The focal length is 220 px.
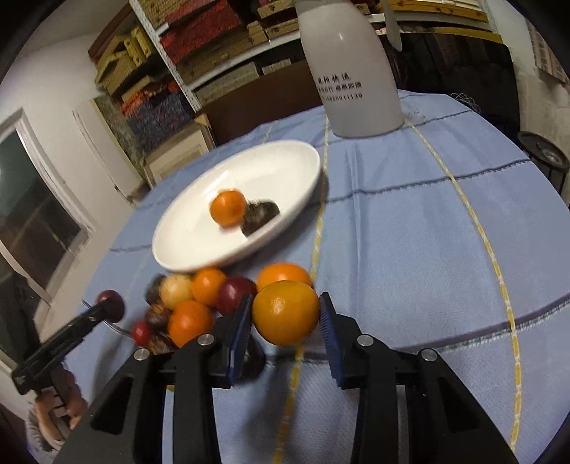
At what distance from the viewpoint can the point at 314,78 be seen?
293 mm

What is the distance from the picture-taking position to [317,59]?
0.809 feet

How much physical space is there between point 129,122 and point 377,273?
6.071 ft

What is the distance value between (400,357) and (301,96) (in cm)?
117.4

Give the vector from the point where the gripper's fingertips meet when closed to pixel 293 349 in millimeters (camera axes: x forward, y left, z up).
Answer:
(16, -4, -40)

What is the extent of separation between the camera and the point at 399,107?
283mm

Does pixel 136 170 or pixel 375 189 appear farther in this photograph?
pixel 136 170

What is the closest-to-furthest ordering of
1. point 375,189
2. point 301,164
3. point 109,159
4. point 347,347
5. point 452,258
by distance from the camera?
1. point 347,347
2. point 452,258
3. point 375,189
4. point 301,164
5. point 109,159

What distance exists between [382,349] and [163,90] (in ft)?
5.96

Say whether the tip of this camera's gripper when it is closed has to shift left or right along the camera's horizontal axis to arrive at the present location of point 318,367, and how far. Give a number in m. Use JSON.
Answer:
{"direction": "right", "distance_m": 0.020}

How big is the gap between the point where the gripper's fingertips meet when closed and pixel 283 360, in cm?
4.9

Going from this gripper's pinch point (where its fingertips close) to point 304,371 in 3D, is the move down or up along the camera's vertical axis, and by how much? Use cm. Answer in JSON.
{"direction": "down", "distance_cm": 5.0}

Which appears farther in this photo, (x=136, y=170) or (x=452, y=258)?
(x=136, y=170)

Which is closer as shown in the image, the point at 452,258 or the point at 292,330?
the point at 292,330

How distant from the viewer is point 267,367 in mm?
142

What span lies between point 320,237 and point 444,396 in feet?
0.57

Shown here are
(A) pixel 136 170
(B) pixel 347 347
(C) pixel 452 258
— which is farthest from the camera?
(A) pixel 136 170

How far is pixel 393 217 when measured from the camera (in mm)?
188

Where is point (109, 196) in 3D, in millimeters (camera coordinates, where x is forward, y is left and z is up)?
(1092, 1187, 313)

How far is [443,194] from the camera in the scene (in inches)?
6.94

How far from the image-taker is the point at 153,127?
1194 millimetres

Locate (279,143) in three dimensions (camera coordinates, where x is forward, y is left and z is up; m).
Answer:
(0.329, 0.011, 0.160)

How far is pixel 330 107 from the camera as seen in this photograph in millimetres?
313

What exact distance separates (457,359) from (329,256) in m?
0.13

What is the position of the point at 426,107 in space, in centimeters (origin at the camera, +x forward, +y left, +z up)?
(30.3, -27.4, 26.5)

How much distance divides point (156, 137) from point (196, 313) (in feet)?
5.32

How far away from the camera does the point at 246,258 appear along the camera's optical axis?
230 mm
